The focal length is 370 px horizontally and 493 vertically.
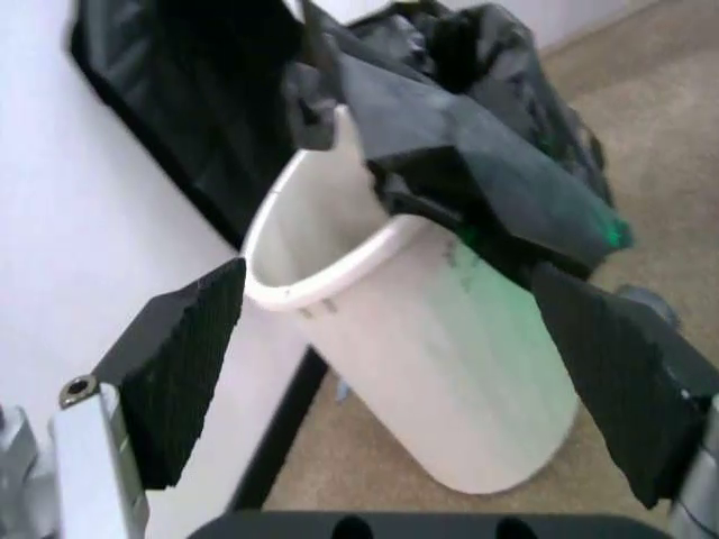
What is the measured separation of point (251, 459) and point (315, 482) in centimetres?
10.1

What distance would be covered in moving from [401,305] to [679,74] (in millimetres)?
552

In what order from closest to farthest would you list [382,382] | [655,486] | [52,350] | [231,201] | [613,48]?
1. [655,486]
2. [382,382]
3. [52,350]
4. [231,201]
5. [613,48]

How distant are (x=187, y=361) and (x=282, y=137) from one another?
50.9 centimetres

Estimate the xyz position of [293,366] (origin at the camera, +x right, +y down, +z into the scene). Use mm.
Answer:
(-103, 115, 589)

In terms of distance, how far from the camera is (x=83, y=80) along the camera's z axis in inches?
16.37

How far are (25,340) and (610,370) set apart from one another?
0.494 meters

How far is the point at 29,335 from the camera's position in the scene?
1.231 ft

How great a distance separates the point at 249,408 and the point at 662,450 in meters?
0.523

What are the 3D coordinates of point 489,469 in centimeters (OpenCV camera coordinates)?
(12.3, 13.9, 34.0)

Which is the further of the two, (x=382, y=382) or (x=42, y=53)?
(x=42, y=53)

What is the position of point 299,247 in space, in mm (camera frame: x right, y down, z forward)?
(-60, -19, 380)

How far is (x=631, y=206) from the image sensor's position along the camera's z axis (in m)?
0.444

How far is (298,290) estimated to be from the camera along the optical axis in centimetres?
23.2

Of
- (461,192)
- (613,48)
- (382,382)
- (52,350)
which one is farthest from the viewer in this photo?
(613,48)

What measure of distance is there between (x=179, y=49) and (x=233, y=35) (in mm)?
75

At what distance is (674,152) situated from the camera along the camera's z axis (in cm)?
44.7

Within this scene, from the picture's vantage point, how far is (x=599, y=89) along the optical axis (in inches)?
23.58

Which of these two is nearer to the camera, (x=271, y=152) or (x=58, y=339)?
(x=58, y=339)

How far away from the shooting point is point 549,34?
2.404ft

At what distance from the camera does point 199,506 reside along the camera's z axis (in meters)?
0.480

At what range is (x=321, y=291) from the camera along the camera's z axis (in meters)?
0.222

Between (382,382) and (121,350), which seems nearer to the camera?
(121,350)
